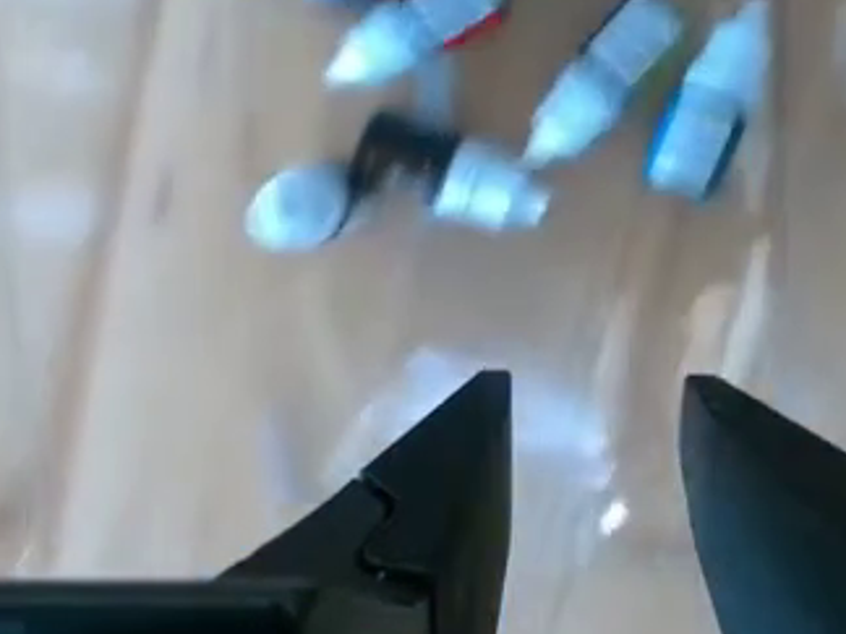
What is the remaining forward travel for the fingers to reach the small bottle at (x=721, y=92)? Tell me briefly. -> About 11.9 cm.
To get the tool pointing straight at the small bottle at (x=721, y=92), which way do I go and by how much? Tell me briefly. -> Approximately 3.7 cm to the right and 2.5 cm up.
